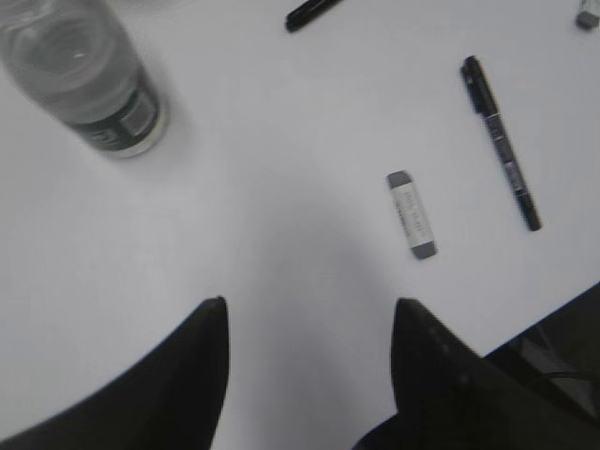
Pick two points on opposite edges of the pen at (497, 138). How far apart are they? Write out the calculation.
Actual span ≈ 13.7 cm
Edge pixels: (467, 58), (532, 230)
Span in the image = sqrt((532 - 467)^2 + (230 - 58)^2) = 184 px
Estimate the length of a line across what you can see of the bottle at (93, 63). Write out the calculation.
Actual span ≈ 5.6 cm
Edge pixels: (31, 98), (130, 43)
Span in the image = sqrt((130 - 31)^2 + (98 - 43)^2) = 113 px
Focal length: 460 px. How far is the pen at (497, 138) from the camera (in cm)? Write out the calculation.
Depth = focal length * actual span / span in the image = 460 * 13.7 / 184 = 34.2 cm
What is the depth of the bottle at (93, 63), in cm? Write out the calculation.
Depth = focal length * actual span / span in the image = 460 * 5.6 / 113 = 22.8 cm
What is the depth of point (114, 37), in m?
0.227
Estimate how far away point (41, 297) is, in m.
0.307
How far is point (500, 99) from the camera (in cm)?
35.6
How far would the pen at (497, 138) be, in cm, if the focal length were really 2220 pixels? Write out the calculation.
Depth = focal length * actual span / span in the image = 2220 * 13.7 / 184 = 165.3 cm
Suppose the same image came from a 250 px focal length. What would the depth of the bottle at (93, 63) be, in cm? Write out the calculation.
Depth = focal length * actual span / span in the image = 250 * 5.6 / 113 = 12.4 cm
